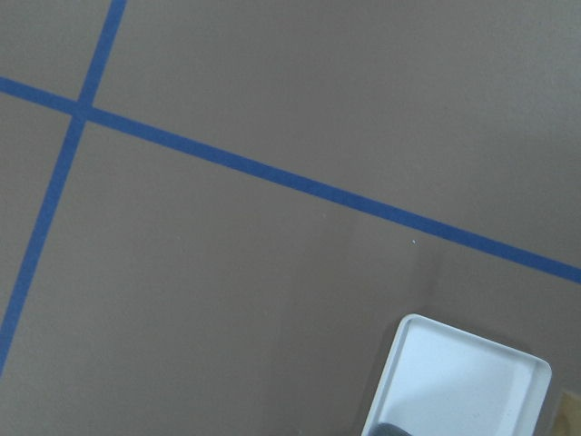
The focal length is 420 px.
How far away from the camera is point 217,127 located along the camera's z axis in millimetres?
293

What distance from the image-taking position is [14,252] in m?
0.288

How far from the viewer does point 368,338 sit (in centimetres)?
29.2

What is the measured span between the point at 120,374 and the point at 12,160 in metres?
0.165

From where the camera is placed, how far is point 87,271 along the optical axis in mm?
289

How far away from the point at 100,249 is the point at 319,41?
20.9cm

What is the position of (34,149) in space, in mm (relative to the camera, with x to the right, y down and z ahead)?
(-177, -49, 290)

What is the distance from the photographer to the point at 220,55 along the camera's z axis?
0.294 m

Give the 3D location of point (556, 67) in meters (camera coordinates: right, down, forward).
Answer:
(0.189, -0.109, 0.299)

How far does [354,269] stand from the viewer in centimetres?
29.3

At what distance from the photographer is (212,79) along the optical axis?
0.294 metres

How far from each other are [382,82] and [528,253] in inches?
6.22

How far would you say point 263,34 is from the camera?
295 mm

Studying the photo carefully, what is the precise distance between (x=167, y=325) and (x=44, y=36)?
0.713 ft

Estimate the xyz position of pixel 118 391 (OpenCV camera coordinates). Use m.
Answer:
(-0.117, 0.116, 0.287)

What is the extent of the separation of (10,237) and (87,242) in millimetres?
53

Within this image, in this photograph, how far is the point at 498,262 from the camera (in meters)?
0.295

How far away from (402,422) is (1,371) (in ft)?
0.904
